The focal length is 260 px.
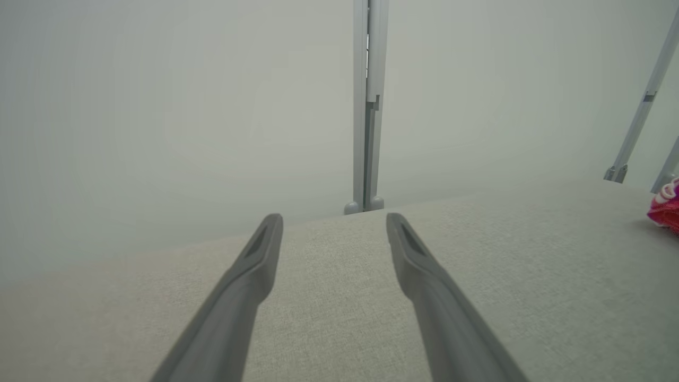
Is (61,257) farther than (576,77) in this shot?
No

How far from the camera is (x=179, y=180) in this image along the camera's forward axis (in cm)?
54.8

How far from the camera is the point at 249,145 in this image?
22.07 inches

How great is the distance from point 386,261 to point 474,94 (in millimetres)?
587

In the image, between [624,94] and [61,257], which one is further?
[624,94]

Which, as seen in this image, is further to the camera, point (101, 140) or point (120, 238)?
point (120, 238)

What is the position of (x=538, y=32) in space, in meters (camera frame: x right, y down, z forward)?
(0.496, -0.429, 0.624)

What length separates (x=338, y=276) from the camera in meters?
0.26

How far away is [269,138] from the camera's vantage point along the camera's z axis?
566 mm

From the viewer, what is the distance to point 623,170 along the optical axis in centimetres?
89.0

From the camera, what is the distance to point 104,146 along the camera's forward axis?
483mm

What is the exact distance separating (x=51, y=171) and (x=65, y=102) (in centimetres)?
14.0

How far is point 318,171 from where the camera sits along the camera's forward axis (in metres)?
0.63

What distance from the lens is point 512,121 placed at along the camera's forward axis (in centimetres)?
71.7

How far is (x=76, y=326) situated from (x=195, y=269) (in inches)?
4.20

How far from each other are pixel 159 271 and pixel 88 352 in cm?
9.8

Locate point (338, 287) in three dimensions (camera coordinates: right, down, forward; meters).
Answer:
(-0.002, 0.081, 0.247)

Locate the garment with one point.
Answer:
[667,209]
